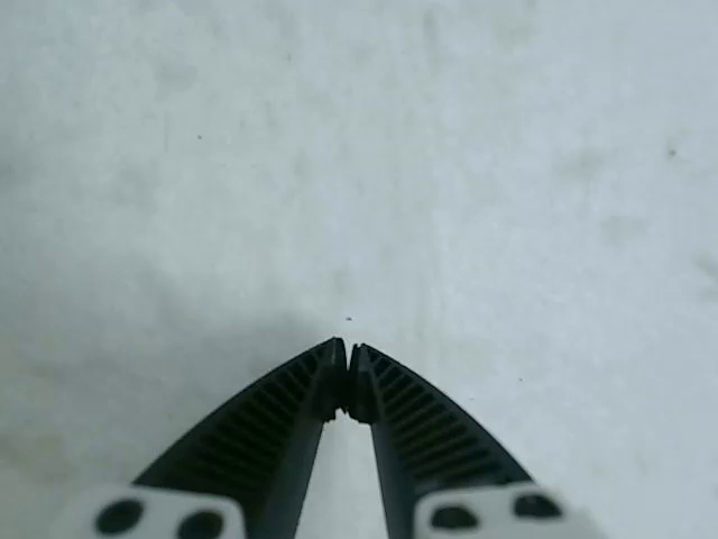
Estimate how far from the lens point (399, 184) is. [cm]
14.8
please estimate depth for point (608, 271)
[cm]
16.0
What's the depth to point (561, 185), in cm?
15.8
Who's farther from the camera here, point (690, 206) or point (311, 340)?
point (690, 206)
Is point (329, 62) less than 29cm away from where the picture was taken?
Yes
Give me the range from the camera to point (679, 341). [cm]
16.3
